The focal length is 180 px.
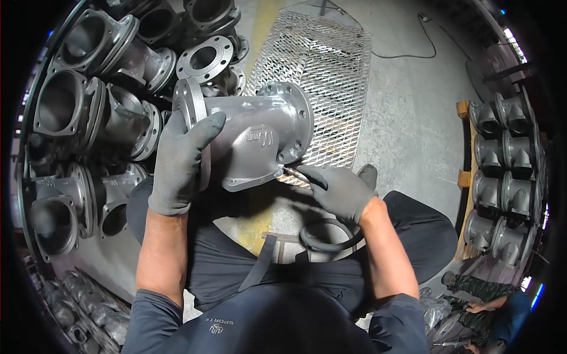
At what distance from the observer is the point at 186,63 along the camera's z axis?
1.504 ft

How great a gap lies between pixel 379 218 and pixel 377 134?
0.601m

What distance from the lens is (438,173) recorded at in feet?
2.478

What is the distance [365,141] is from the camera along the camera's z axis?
0.731 metres

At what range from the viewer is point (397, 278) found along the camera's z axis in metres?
0.230

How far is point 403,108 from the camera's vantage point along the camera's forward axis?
0.722 meters

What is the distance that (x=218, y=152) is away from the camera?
0.291m

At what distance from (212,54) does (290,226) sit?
735mm

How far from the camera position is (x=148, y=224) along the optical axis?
0.662 ft

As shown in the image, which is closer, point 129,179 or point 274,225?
point 129,179

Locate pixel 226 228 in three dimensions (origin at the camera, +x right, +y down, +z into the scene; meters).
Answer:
(-0.258, 0.203, 0.752)

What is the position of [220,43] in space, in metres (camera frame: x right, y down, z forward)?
(-0.222, -0.477, 0.456)

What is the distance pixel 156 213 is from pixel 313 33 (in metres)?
0.726

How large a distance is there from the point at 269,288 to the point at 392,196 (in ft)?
1.653

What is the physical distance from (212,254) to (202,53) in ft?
2.096

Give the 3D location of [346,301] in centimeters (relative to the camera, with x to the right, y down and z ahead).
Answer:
(14.2, 27.5, 33.3)

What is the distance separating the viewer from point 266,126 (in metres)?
0.337

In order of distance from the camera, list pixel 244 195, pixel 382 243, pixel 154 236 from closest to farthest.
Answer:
pixel 154 236 < pixel 382 243 < pixel 244 195

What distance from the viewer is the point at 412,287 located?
22.3 cm

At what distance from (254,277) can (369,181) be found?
561mm

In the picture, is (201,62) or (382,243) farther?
(201,62)

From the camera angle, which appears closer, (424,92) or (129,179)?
(129,179)

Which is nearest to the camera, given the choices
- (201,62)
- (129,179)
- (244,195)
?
(129,179)
